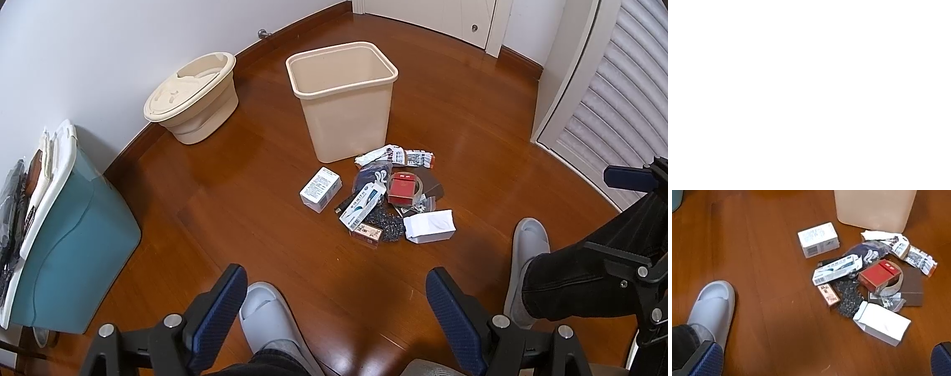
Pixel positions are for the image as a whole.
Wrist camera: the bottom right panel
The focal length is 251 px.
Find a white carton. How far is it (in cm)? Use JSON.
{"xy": [884, 322], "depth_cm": 50.3}
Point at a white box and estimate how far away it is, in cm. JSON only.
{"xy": [819, 238], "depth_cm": 61.6}
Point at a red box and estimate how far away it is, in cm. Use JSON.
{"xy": [879, 274], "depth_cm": 52.9}
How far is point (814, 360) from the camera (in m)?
0.516
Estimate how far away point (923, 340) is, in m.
0.523
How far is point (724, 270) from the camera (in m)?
0.649
